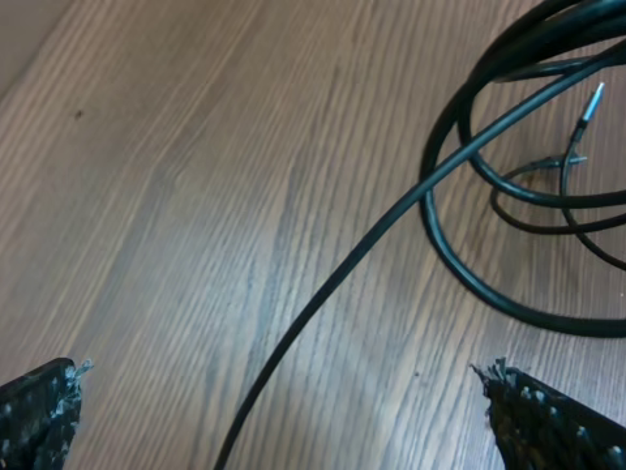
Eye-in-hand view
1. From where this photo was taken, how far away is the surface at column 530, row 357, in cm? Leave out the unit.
30.0
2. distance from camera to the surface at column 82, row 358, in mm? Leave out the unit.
283
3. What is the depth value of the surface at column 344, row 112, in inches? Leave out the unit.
14.2
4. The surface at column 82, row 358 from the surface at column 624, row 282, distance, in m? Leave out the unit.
0.394
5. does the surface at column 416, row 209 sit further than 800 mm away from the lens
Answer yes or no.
no
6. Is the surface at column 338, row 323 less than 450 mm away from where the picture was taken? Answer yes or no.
yes
